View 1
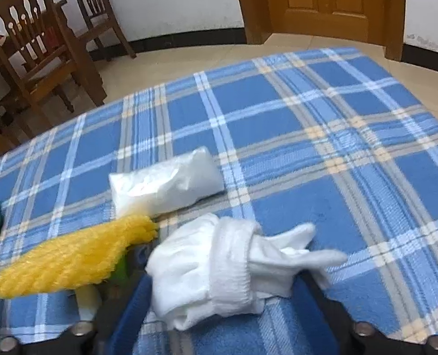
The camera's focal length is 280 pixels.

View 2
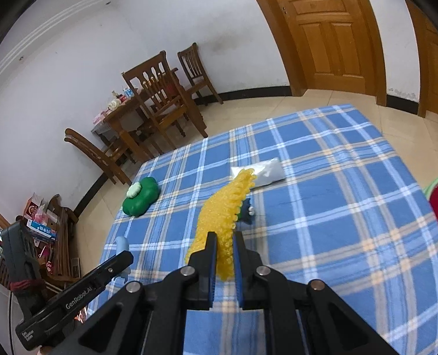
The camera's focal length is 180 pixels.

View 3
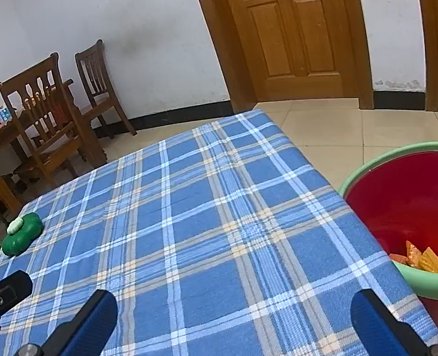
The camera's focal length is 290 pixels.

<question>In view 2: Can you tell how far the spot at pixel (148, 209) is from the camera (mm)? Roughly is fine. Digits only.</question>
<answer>323</answer>
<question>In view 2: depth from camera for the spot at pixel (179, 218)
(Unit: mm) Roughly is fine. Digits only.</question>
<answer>270</answer>
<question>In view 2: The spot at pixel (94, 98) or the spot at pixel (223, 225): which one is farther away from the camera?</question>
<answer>spot at pixel (94, 98)</answer>
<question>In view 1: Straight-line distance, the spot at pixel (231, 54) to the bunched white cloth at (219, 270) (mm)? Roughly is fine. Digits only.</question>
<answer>1732</answer>
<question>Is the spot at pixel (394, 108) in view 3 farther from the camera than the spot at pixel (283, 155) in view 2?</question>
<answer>Yes</answer>
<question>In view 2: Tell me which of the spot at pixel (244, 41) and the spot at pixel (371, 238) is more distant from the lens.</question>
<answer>spot at pixel (244, 41)</answer>
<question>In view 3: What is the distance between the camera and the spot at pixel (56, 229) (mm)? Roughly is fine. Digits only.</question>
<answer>406</answer>
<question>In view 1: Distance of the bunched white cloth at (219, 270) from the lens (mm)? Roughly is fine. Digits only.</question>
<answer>105</answer>
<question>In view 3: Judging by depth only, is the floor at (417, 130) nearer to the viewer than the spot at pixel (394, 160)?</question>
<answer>No</answer>
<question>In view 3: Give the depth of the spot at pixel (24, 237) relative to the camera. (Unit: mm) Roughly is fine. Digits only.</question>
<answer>386</answer>
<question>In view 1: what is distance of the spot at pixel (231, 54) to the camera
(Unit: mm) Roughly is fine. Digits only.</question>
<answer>1624</answer>
